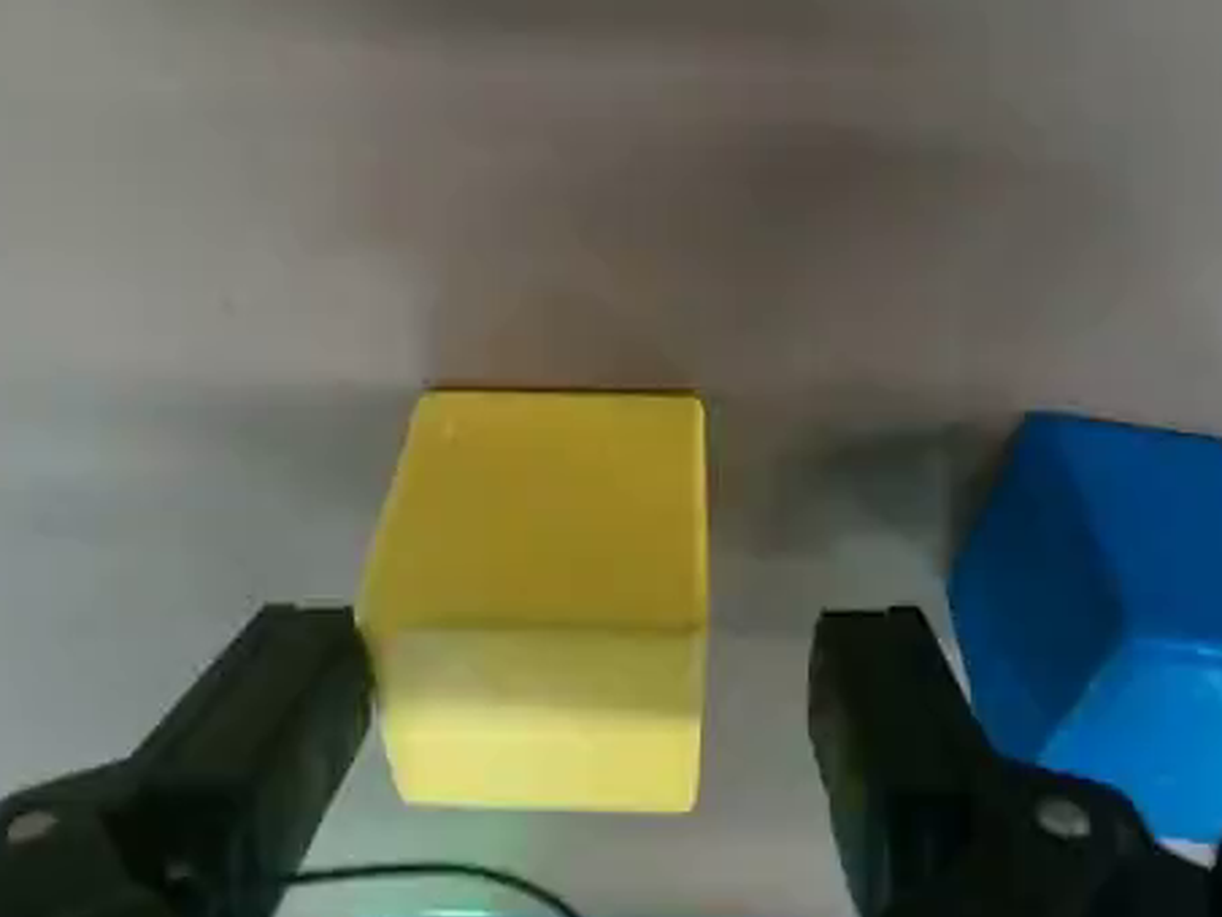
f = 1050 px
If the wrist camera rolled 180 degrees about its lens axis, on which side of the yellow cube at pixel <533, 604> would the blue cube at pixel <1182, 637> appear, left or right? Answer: Left.
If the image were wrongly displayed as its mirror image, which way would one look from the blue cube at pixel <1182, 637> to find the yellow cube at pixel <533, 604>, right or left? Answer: Right.
